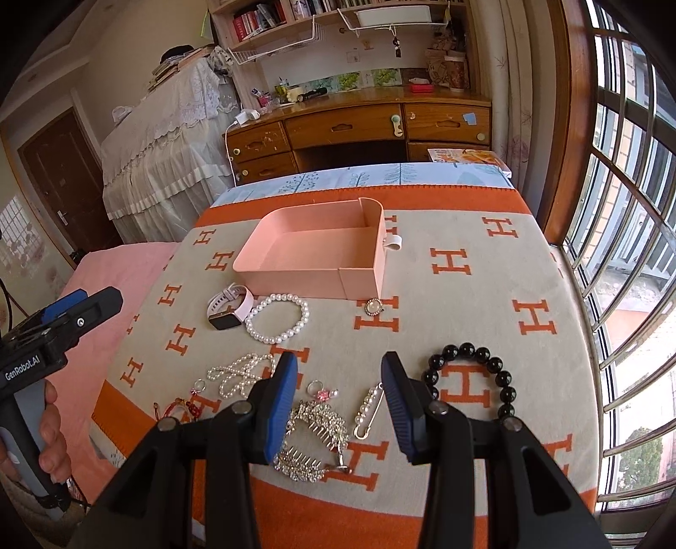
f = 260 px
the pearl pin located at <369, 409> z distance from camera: 21 centimetres
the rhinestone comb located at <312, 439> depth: 20 centimetres
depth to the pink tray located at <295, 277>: 28 centimetres
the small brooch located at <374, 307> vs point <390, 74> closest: the small brooch located at <374, 307>
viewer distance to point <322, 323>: 28 centimetres
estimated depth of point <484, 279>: 26 centimetres
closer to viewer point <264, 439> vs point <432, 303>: point <264, 439>
